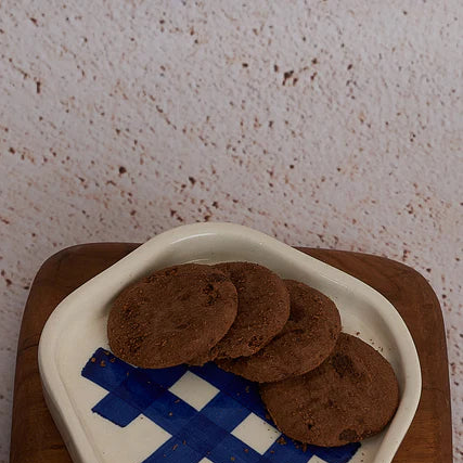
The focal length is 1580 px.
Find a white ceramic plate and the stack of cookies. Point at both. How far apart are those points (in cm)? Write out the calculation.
White ceramic plate: pixel (211, 415), depth ≈ 72.5 cm
Stack of cookies: pixel (259, 345), depth ≈ 70.3 cm
Difference across the image ≈ 3.8 cm
Depth difference = 72.5 - 70.3 = 2.2 cm
Straight-line distance = √(difference across the image² + depth difference²) = √(3.8² + 2.2²) = 4.4 cm
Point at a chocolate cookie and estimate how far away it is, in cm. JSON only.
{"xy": [336, 397], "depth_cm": 71.1}
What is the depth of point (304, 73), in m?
0.893
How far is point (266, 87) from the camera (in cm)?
89.2
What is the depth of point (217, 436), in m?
0.718
